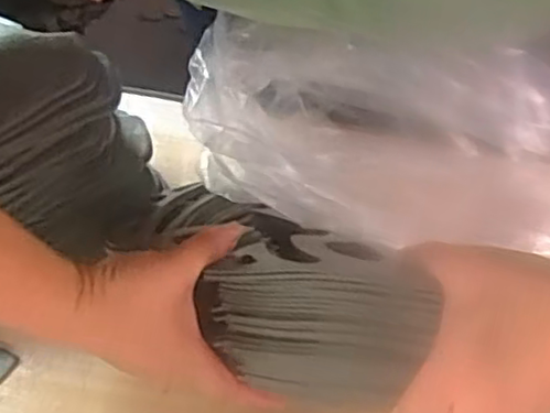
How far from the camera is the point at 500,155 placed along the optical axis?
1.631ft

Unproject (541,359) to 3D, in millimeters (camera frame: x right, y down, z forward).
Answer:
(124, 71, 307)

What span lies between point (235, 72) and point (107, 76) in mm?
97

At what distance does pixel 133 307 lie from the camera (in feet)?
1.278

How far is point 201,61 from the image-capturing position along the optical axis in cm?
48.5

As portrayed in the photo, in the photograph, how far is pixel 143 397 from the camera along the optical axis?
0.508m

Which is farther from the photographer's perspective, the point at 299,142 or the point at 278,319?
the point at 299,142

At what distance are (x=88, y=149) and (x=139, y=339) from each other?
0.403 ft

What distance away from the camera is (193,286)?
40.7cm

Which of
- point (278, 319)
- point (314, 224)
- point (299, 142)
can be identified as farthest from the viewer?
point (299, 142)

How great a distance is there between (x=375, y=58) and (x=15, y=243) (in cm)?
26.8

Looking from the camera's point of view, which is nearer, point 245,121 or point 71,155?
point 71,155

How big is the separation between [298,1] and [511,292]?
16.7 centimetres

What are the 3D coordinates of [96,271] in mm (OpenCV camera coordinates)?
(-95, 36, 388)

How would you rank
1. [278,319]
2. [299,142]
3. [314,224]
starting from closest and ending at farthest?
[278,319] → [314,224] → [299,142]

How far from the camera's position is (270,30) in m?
0.489

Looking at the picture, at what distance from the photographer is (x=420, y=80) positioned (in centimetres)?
49.3

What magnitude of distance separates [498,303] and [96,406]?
0.319 m

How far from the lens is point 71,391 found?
51.9 centimetres

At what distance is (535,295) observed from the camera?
311 millimetres

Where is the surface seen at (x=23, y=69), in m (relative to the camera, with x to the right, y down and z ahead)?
(-0.136, -0.074, 0.411)

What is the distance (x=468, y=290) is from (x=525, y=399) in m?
0.058
